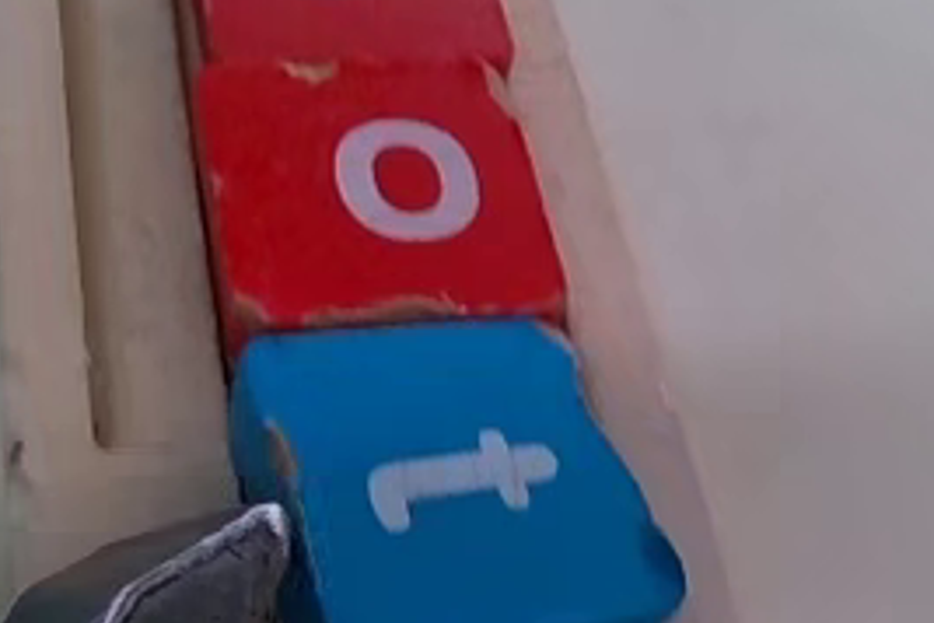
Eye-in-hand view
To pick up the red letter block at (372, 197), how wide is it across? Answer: 3.0 cm.
